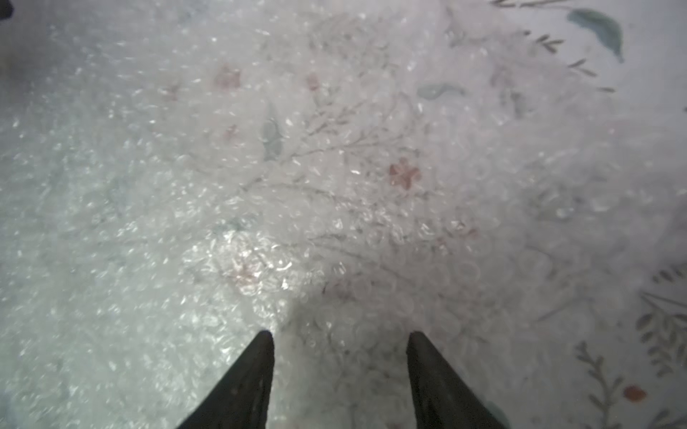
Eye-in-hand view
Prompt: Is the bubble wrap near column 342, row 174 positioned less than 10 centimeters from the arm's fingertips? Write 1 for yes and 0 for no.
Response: 1

